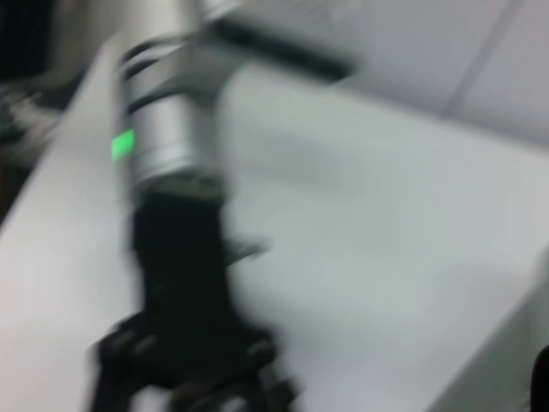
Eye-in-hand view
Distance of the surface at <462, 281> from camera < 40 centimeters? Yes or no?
no
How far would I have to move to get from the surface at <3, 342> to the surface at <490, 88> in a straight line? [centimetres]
I'd say 52.8 centimeters.
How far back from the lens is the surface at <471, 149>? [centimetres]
It's roughly 72.6 centimeters from the lens.
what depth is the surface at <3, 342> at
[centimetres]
Around 45.0 centimeters.
